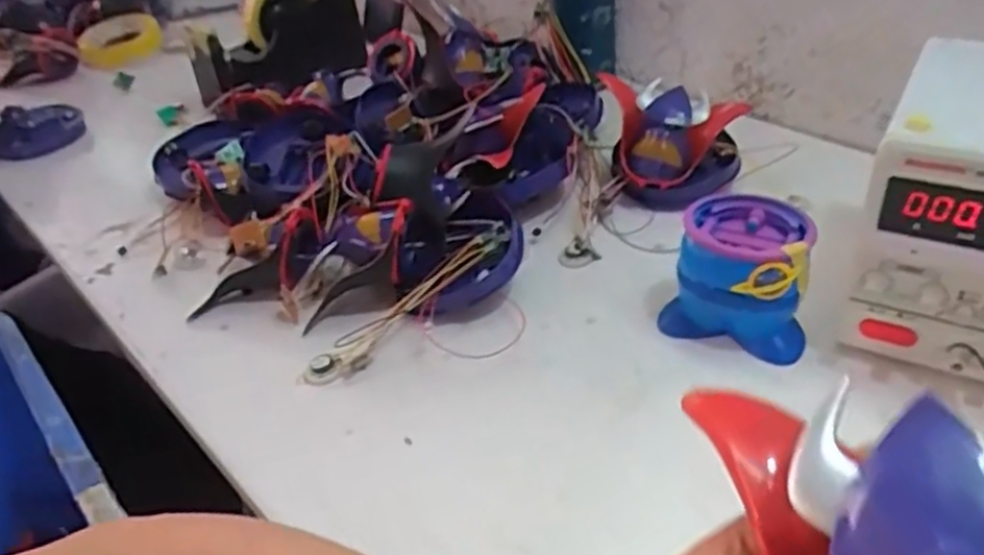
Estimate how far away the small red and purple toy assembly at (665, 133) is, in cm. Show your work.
Opposite edges: (597, 75), (736, 175)
Actual size ≈ 14.6 cm
Size in pixels = √((736 - 597)² + (175 - 75)²) = 171 px
Focal length ≈ 760 px
Depth = focal length · actual size / size in pixels = 760 · 14.6 / 171 = 64.9 cm
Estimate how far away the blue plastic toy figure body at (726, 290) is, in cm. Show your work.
Opposite edges: (787, 203), (749, 353)
Actual size ≈ 10.5 cm
Size in pixels = √((787 - 749)² + (353 - 203)²) = 155 px
Depth = focal length · actual size / size in pixels = 760 · 10.5 / 155 = 51.5 cm
